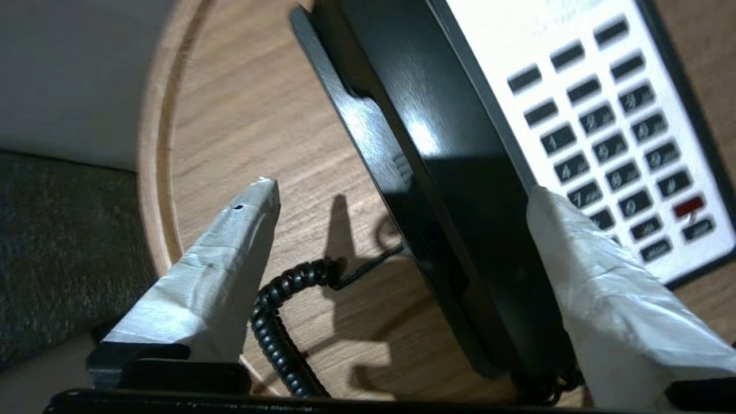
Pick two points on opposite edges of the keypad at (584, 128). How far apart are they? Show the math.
Physical span ≈ 7.7 cm
Edges: (526, 159), (683, 76)
Span in the image = sqrt((683 - 526)^2 + (159 - 76)^2) = 178 px
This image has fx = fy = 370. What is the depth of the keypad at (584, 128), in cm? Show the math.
Distance = focal length * physical span / span in the image = 370 * 7.7 / 178 = 16.0 cm
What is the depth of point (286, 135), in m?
0.242
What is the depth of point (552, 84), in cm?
16.5
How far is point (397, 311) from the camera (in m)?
0.237
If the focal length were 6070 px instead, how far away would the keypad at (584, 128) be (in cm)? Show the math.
Distance = focal length * physical span / span in the image = 6070 * 7.7 / 178 = 262.6 cm
